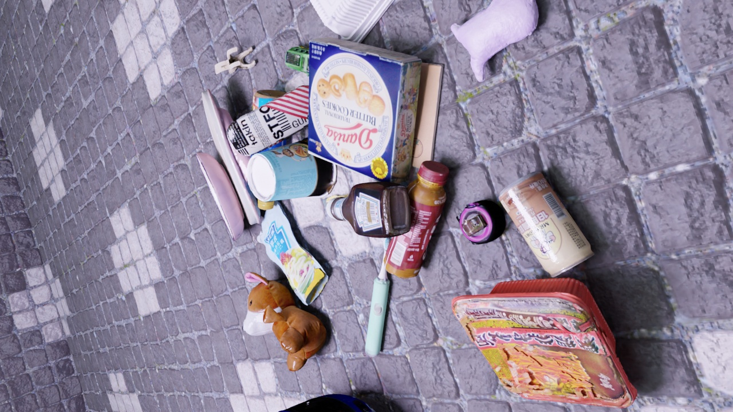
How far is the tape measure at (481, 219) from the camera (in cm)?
68.8
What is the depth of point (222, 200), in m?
1.044
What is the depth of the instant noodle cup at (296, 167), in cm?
88.0
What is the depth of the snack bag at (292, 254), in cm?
100.0
